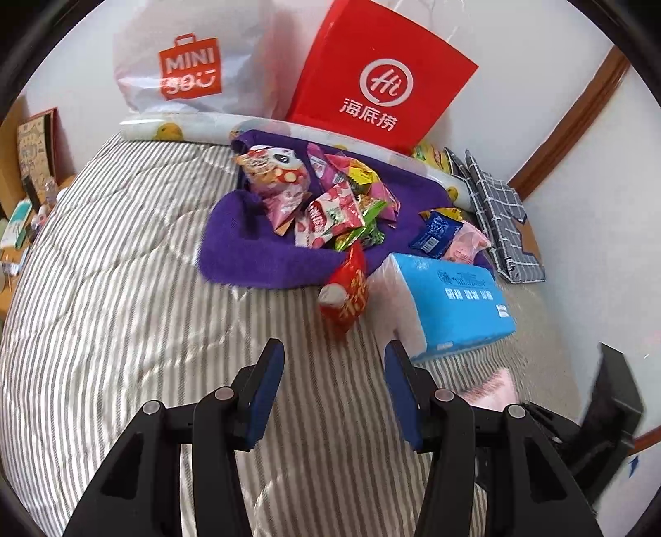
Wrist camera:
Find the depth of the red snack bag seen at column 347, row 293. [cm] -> 18.3
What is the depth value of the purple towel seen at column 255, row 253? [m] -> 0.182
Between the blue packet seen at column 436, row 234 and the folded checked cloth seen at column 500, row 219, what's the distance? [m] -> 0.230
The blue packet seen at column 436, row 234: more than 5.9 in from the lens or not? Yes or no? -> Yes.
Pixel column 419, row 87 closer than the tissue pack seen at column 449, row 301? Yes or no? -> No.
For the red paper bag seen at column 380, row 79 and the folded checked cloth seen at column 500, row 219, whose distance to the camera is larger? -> folded checked cloth
